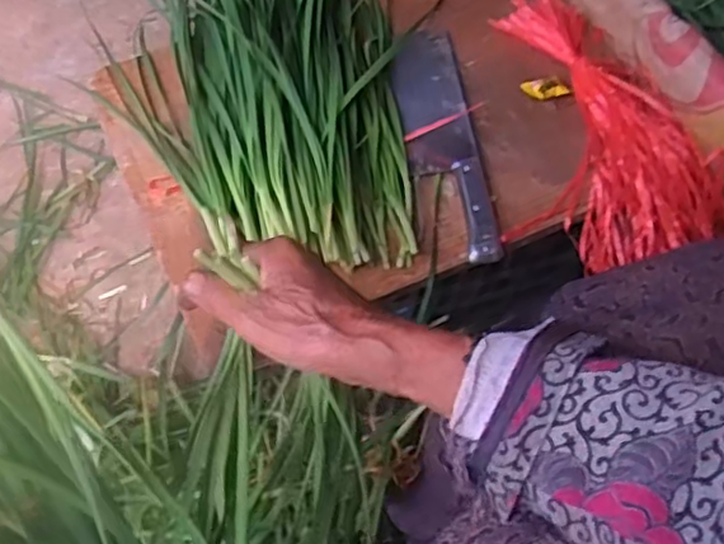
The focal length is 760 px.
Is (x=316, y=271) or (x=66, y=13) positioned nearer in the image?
(x=316, y=271)

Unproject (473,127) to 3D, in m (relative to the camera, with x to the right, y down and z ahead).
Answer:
(0.111, -0.145, 0.758)

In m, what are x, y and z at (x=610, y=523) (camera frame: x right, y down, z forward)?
(0.116, 0.117, 0.352)

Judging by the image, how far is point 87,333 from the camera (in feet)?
3.086

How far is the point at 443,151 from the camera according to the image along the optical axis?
0.737m

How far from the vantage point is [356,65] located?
0.754 meters

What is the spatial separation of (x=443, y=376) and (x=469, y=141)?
40.6cm

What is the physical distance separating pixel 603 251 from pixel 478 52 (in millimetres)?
253

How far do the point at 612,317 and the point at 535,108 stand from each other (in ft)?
1.181

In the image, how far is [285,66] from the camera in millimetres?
712

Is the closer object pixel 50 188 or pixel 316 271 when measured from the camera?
pixel 316 271

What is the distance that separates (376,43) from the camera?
31.38 inches

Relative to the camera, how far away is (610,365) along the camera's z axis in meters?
0.375

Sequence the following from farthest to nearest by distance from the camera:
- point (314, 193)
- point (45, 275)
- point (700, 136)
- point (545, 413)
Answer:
1. point (45, 275)
2. point (700, 136)
3. point (314, 193)
4. point (545, 413)

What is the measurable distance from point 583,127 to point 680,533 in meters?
0.525

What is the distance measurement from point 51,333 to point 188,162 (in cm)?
36.6

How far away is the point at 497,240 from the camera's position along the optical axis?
682 millimetres

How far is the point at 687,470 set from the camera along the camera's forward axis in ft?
1.115

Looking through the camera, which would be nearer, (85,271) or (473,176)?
(473,176)

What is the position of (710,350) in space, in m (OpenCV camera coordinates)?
(0.200, 0.045, 0.434)

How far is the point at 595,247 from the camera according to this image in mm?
720

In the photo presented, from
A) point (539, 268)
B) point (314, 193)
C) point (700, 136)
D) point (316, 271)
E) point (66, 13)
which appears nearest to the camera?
point (316, 271)

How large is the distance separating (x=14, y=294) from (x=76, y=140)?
271 millimetres
